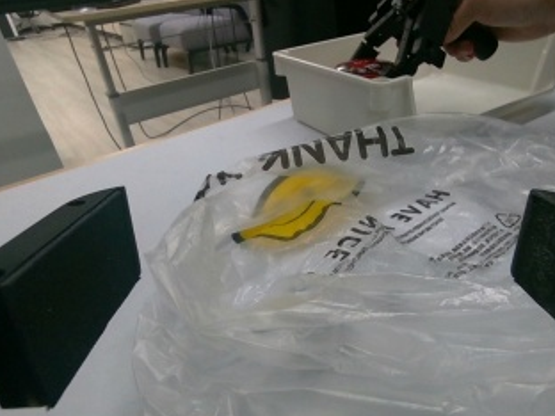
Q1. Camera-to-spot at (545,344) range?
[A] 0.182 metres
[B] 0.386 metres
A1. A

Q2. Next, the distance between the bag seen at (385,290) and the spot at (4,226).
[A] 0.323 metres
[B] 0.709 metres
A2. A

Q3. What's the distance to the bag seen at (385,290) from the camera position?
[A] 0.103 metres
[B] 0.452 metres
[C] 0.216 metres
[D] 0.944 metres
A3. C

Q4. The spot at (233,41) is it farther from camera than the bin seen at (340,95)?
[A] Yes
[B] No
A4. A

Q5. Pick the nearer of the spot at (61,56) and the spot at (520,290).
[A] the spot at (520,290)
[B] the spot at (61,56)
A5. A

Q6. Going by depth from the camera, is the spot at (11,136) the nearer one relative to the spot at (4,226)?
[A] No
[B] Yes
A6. A

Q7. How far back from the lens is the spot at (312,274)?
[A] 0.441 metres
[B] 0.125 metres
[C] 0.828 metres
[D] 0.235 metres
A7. D

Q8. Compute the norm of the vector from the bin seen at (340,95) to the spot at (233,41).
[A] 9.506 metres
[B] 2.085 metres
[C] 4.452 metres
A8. B

